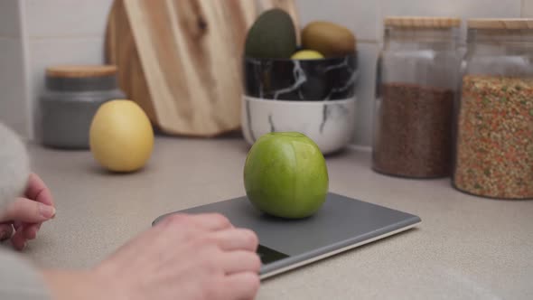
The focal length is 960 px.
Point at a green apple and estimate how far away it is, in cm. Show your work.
Location: (285, 175)
Opposite edges: (261, 135), (310, 215)
Size in the image = sqrt((310 - 261)**2 + (215 - 135)**2) = 94 px
Actual size ~ 9.0 cm
Distance = focal length * actual size / size in the image = 960 * 9.0 / 94 = 91.9 cm
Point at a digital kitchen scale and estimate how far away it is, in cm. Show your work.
Location: (310, 230)
Opposite edges: (153, 223), (420, 221)
Size in the image = sqrt((420 - 153)**2 + (223 - 221)**2) = 267 px
Actual size ~ 25.6 cm
Distance = focal length * actual size / size in the image = 960 * 25.6 / 267 = 92.0 cm
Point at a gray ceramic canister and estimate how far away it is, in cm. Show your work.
Location: (73, 103)
Opposite edges: (43, 144), (102, 65)
Size in the image = sqrt((102 - 43)**2 + (144 - 65)**2) = 99 px
Actual size ~ 13.0 cm
Distance = focal length * actual size / size in the image = 960 * 13.0 / 99 = 126.1 cm
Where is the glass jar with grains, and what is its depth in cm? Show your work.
Location: (416, 97)
Opposite edges: (408, 176), (423, 17)
Size in the image = sqrt((423 - 408)**2 + (176 - 17)**2) = 160 px
Actual size ~ 18.8 cm
Distance = focal length * actual size / size in the image = 960 * 18.8 / 160 = 112.8 cm
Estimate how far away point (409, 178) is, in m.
1.14
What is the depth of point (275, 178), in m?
0.93
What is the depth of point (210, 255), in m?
0.78
